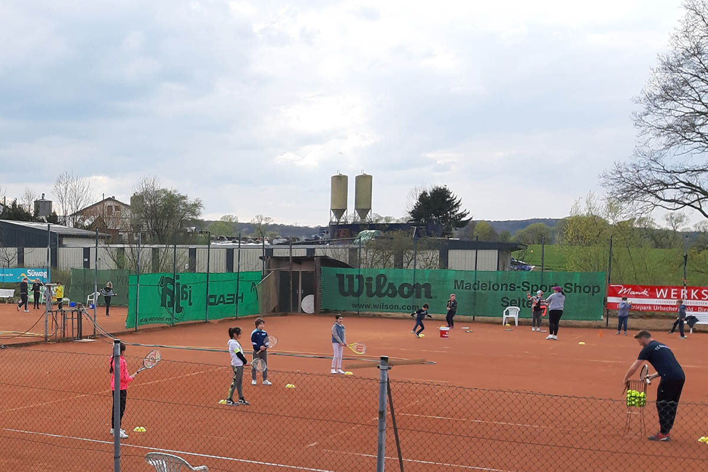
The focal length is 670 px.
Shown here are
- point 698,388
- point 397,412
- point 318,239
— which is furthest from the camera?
point 318,239

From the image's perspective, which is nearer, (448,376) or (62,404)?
(62,404)

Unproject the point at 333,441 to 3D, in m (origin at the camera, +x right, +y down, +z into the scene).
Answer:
(-0.30, 2.92, 9.58)

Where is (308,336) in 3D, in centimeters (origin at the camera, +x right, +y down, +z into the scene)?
(-168, 368, 2478)

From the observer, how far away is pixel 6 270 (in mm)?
39688

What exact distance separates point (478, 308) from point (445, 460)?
23.3m

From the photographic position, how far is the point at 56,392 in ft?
43.0

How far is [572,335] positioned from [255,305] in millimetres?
14073

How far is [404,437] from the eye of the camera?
9.87 meters

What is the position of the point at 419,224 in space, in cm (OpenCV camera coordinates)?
(722, -126, 7394)

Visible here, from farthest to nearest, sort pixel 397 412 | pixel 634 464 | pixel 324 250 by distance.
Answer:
1. pixel 324 250
2. pixel 397 412
3. pixel 634 464

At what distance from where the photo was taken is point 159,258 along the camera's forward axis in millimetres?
43500

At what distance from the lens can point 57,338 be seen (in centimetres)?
2084

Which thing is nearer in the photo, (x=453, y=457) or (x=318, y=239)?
(x=453, y=457)

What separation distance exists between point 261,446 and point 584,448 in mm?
4473

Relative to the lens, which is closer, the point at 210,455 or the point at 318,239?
the point at 210,455

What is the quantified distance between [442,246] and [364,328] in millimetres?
19136

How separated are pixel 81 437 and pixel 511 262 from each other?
47.2 meters

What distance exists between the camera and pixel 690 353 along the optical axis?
69.1 ft

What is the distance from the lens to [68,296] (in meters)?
36.7

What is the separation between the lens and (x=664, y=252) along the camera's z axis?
38188 mm

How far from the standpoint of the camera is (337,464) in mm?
8477

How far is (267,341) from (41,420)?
440 cm
